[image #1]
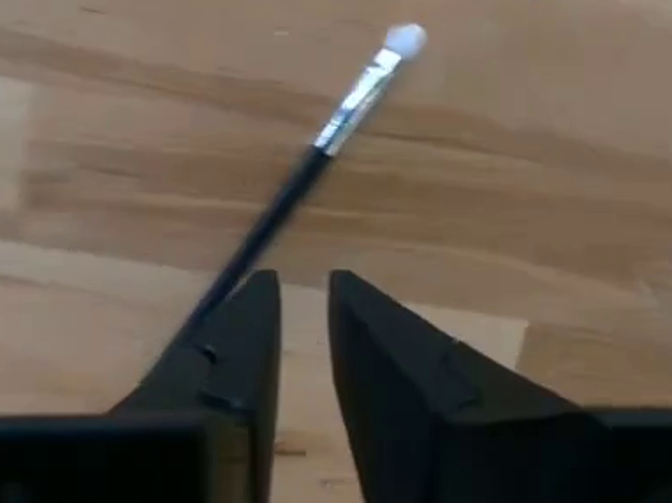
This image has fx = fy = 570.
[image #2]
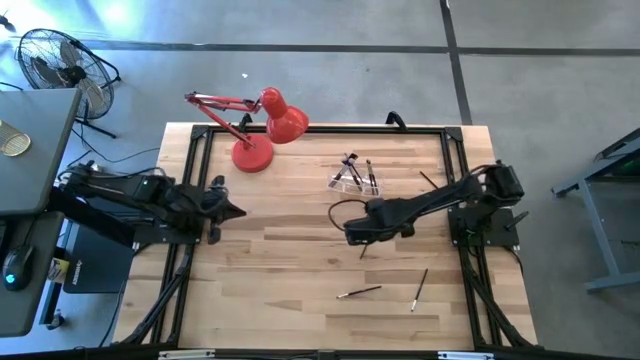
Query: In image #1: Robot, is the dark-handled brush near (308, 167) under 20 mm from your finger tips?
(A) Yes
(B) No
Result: (B) No
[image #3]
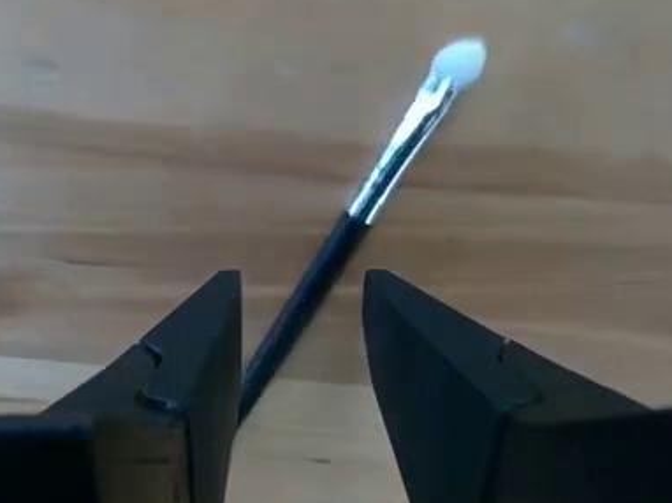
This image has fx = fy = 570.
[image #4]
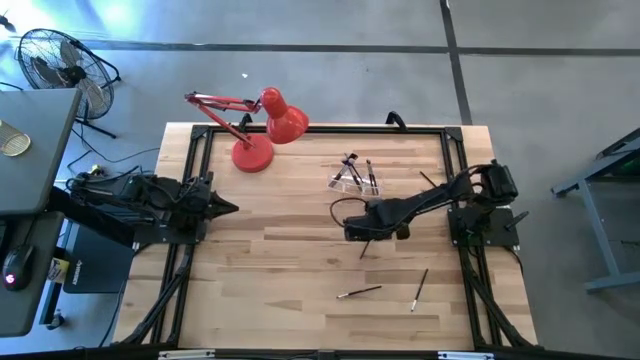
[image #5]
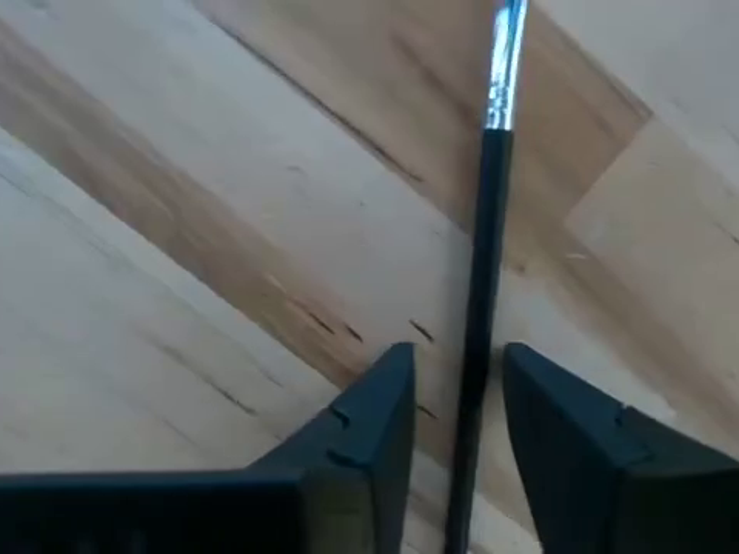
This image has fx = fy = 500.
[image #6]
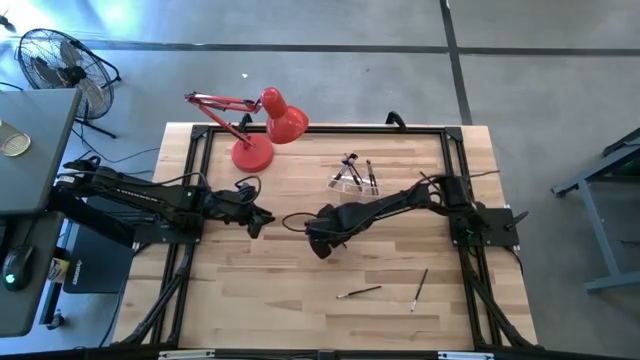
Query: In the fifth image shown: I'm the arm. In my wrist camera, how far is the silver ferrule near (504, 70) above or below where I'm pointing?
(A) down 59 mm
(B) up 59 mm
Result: (B) up 59 mm
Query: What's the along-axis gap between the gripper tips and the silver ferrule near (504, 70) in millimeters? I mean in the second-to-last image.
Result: 12 mm
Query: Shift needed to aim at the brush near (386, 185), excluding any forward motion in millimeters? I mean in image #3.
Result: Right 15 mm; up 17 mm
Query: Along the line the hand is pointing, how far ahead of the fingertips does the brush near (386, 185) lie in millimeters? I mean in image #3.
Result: 11 mm
